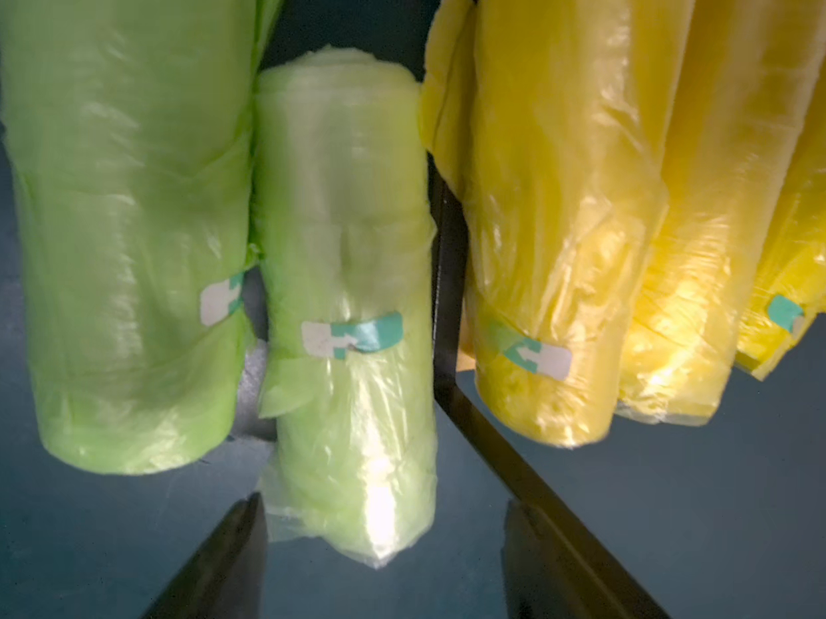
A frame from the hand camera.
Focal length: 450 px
> If you faced the camera, which of your ears, right or left, would be farther from the yellow roll at (768, 3)?
right
> If the yellow roll at (768, 3) were pushed to the left in the image, would it end up nearer the photo's centre?
yes
> If you crop this photo from the bottom edge upward, is the green roll at (342, 219) the last of the two to be cut away, compared with the yellow roll at (768, 3)?
no
